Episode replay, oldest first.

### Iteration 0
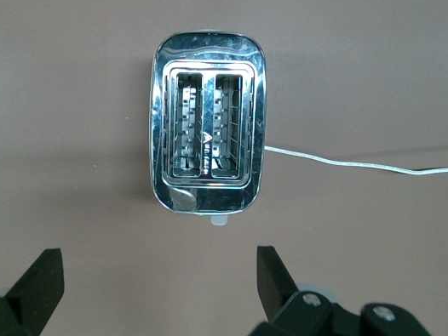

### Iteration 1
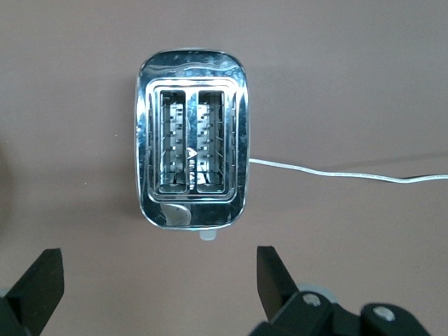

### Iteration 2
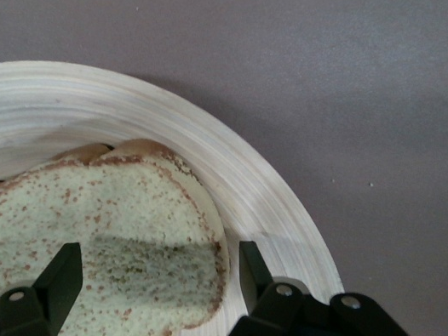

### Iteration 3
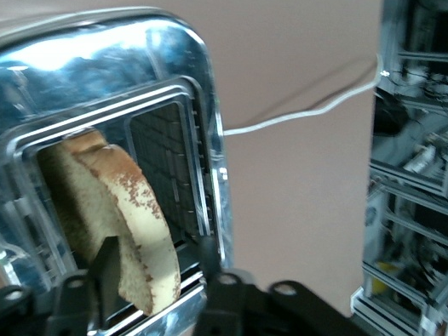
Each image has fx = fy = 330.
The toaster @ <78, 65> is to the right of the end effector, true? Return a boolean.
False
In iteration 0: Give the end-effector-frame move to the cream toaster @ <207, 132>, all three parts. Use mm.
48 millimeters right / 28 millimeters up / 283 millimeters forward.
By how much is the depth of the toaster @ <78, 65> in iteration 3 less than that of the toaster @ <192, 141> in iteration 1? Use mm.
285 millimeters.
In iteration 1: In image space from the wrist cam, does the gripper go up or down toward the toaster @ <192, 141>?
Up.
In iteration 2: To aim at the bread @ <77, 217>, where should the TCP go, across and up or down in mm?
38 millimeters left / 21 millimeters up.
